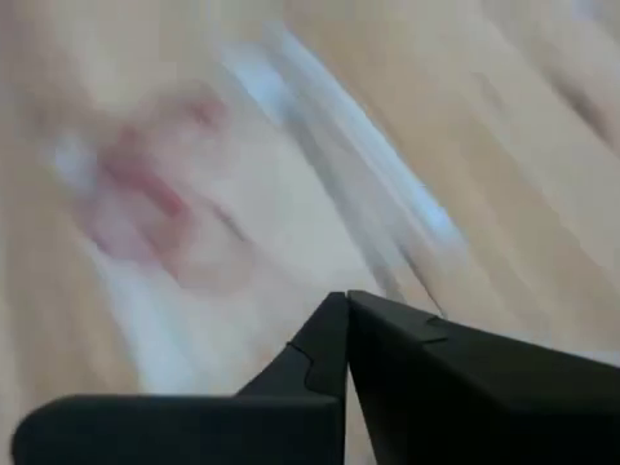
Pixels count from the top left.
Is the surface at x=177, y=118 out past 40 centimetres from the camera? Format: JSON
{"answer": false}
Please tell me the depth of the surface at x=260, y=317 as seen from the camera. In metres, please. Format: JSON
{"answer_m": 0.187}
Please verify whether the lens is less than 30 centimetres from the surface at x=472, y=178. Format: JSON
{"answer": true}
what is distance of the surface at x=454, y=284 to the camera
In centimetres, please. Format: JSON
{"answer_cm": 18.4}
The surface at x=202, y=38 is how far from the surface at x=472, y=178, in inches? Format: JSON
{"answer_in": 6.8}
